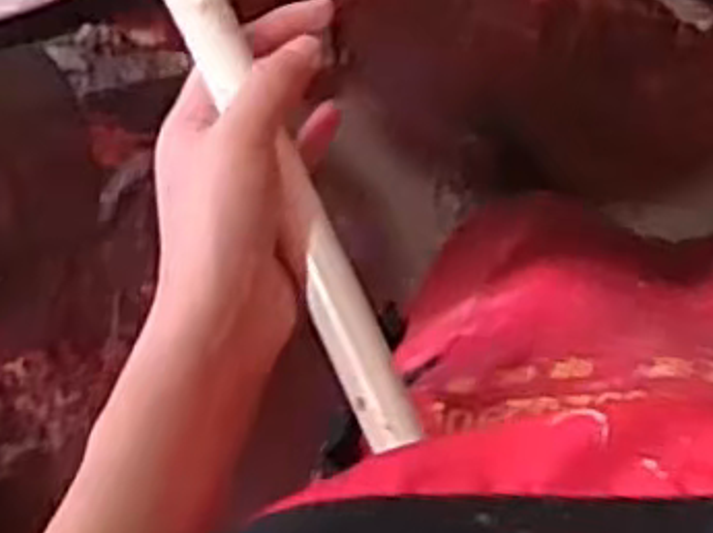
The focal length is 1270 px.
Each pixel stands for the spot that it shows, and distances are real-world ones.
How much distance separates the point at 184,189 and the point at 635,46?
878 mm

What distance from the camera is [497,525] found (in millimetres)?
345

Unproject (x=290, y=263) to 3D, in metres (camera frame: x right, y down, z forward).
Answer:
(-0.023, -0.001, 0.467)

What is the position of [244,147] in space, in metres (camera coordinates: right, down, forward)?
(-0.040, -0.043, 0.462)

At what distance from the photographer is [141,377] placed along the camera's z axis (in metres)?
0.451

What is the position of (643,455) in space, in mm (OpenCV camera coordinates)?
(85, 56, 374)

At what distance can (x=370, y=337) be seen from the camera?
47.0 cm

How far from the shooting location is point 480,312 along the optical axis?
649 millimetres

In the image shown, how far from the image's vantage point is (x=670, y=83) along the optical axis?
1253 mm

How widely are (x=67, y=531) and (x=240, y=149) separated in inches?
5.63

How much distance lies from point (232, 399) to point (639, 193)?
35.42 inches

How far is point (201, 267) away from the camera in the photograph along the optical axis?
449mm

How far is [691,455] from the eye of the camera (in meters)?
0.371

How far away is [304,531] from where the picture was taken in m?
0.358

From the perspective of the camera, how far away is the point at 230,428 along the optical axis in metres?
0.456
